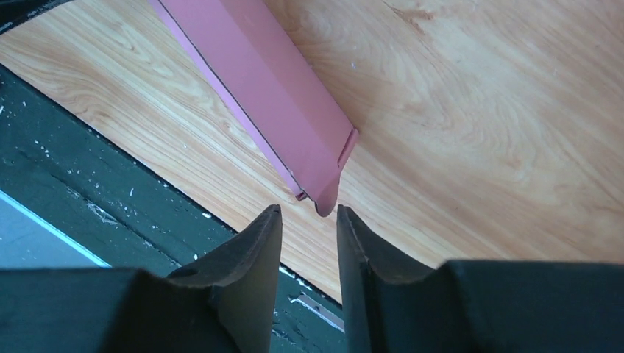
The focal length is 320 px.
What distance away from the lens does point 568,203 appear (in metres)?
0.201

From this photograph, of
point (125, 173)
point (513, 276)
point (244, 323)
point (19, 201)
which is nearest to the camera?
point (513, 276)

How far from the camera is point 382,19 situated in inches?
7.39

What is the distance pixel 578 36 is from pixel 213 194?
0.258 metres

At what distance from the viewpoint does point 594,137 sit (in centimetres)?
18.5

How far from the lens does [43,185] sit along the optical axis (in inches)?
11.32

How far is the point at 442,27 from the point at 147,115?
217 mm

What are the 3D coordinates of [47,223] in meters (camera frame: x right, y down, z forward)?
(-0.256, 0.048, 0.305)

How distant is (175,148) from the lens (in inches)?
9.85

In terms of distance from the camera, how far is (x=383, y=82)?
0.200 m

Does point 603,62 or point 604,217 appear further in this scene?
point 604,217

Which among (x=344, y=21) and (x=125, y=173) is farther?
(x=125, y=173)

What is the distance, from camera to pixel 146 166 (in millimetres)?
263

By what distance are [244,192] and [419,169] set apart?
133 millimetres

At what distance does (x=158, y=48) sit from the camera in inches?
8.84

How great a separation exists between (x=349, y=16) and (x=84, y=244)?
31.2 cm

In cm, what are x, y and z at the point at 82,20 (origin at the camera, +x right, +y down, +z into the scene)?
(-16.7, -11.4, 23.0)

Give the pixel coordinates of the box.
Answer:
(273, 96)
